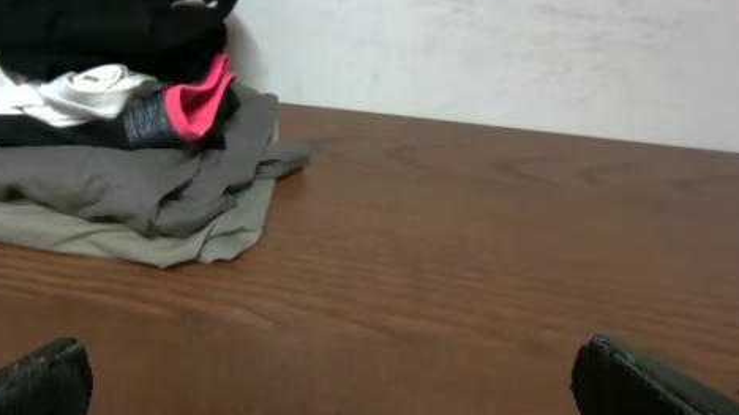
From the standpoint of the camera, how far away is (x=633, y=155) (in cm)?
61.9

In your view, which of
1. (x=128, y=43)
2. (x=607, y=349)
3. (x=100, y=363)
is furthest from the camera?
(x=128, y=43)

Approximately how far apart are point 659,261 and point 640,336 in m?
0.11

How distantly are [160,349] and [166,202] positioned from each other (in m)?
0.10

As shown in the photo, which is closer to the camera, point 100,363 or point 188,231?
point 100,363

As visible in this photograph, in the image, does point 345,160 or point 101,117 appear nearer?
point 101,117

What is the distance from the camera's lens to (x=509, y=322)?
356mm

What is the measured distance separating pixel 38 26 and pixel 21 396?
0.39 metres

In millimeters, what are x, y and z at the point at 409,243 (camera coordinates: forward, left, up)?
(414, -31, -28)

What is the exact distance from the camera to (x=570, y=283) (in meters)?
0.40

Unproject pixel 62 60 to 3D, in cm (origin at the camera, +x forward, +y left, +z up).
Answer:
(36.7, 23.3, 11.1)

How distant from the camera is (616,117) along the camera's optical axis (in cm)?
63.8

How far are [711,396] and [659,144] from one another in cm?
67.4

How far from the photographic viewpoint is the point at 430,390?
0.989 feet

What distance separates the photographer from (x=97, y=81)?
1.243 feet

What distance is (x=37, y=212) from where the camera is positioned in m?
0.34

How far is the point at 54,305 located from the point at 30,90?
16.8cm

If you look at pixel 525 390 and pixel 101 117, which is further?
pixel 101 117

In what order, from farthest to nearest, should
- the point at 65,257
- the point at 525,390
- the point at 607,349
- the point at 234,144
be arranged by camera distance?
the point at 234,144 > the point at 65,257 > the point at 525,390 > the point at 607,349

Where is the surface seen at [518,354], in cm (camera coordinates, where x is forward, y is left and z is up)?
(33.5, -9.3, -9.2)

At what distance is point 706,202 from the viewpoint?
0.54 meters

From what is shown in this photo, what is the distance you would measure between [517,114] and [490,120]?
3.3 cm

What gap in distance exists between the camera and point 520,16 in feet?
1.87
